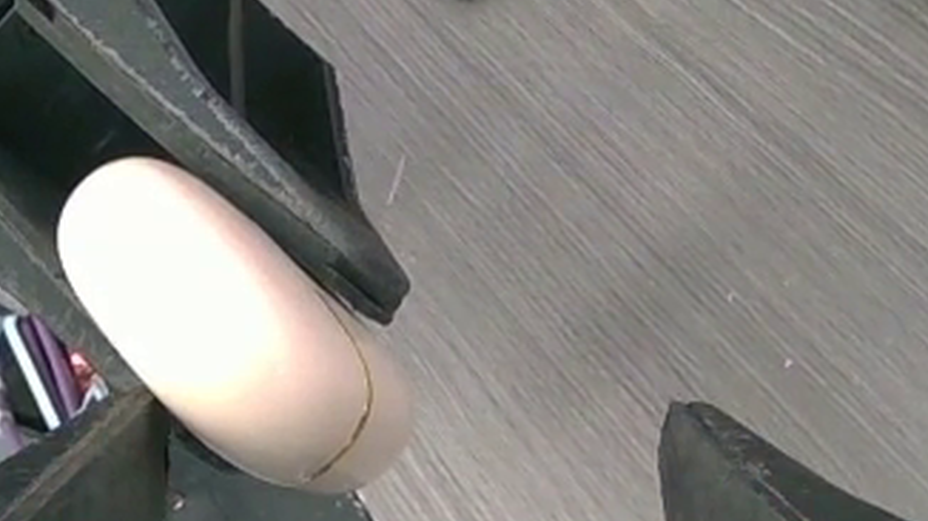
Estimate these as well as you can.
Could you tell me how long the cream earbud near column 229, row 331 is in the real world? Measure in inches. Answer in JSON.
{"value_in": 2.2}

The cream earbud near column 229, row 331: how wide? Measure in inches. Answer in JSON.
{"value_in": 0.9}

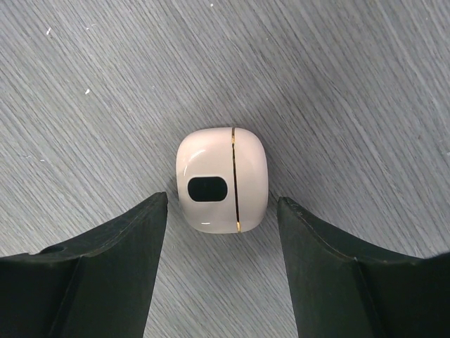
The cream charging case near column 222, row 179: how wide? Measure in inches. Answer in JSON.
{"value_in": 1.7}

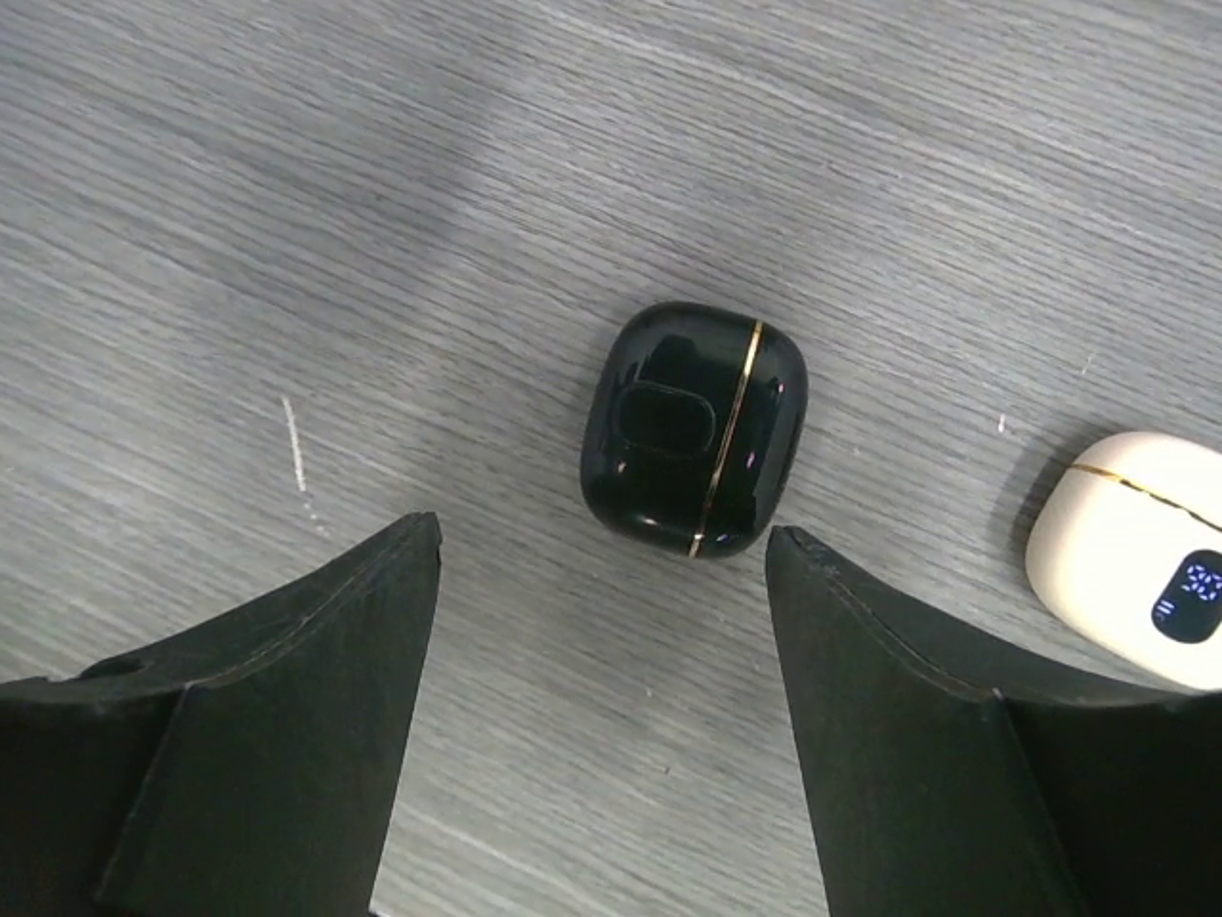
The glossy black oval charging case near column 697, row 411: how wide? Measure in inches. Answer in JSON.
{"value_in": 1.7}

